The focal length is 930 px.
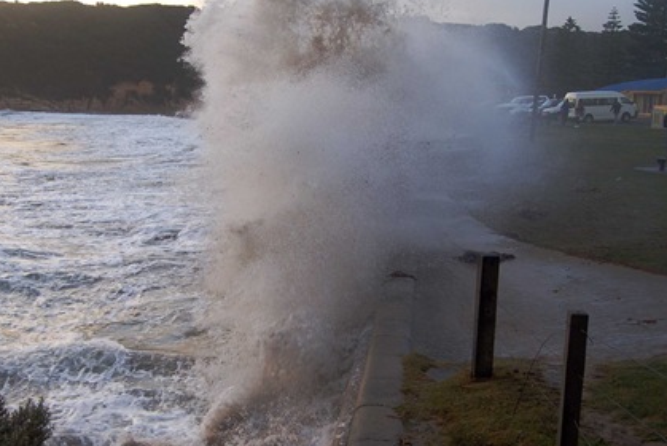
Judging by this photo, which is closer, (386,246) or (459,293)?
(459,293)

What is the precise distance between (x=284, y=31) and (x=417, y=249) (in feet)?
15.7

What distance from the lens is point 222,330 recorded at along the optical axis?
411 inches

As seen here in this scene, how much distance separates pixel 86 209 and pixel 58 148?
2052 cm

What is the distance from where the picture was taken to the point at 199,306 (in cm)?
1169

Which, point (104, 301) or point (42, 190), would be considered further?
point (42, 190)

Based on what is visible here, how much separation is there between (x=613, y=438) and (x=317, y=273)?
548cm

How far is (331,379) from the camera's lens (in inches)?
331

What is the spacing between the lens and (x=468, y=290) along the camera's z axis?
10.9 meters

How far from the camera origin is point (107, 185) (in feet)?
87.0

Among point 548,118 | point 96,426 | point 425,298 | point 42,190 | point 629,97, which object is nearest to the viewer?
point 96,426

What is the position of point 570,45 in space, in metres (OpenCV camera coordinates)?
(10.79, -8.09, 43.19)

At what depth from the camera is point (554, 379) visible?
23.4 ft

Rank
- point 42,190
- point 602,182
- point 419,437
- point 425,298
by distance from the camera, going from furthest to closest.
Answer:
point 42,190 > point 602,182 > point 425,298 > point 419,437

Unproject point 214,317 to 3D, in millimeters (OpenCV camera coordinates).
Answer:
(-1421, 1128, 10998)

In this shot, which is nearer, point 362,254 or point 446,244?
point 362,254

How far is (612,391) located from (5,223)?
49.0 ft

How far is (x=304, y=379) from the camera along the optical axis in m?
8.44

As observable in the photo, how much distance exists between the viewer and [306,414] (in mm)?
7690

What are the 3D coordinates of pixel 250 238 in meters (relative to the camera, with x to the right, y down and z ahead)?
(-1.13, 0.21, 12.69)

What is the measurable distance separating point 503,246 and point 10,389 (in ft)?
24.6

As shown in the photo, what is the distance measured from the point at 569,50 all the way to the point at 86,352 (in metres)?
37.8

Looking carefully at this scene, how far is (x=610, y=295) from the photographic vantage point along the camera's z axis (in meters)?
10.2
